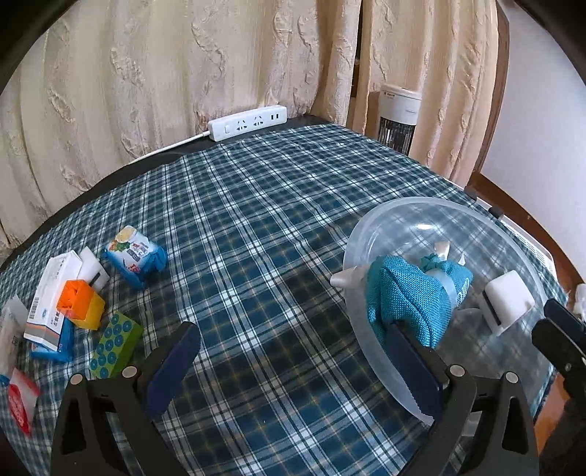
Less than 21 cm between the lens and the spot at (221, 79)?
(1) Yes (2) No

2

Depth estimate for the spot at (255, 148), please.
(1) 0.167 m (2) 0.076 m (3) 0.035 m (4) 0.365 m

4

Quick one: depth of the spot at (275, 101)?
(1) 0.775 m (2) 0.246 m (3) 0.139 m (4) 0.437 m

4

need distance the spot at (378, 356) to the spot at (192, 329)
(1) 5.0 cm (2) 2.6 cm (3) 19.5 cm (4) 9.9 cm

4

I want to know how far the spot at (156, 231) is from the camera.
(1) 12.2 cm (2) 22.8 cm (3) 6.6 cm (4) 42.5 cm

2

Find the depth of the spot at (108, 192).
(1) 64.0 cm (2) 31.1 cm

2

